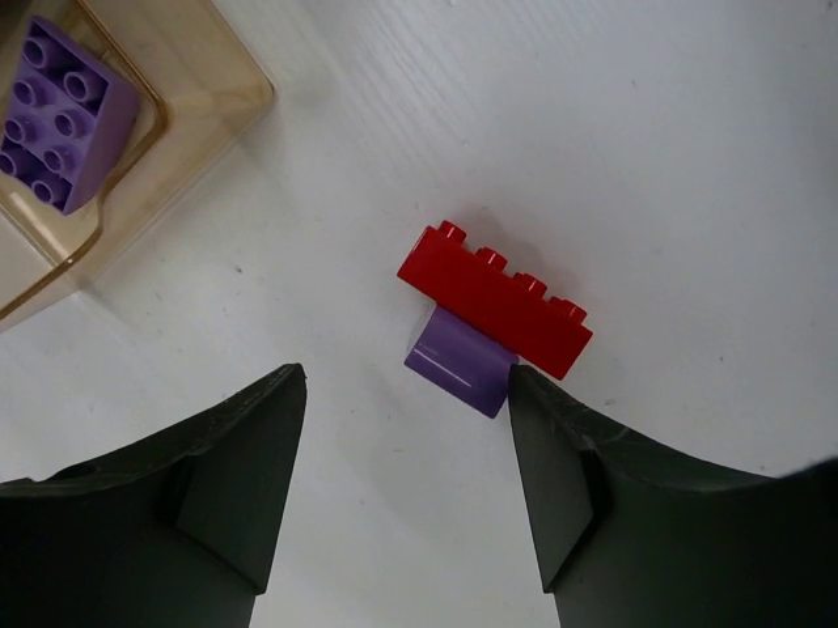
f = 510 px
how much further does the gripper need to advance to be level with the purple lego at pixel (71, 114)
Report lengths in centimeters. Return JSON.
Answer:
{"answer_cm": 8.5}
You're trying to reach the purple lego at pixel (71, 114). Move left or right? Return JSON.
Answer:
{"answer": "left"}
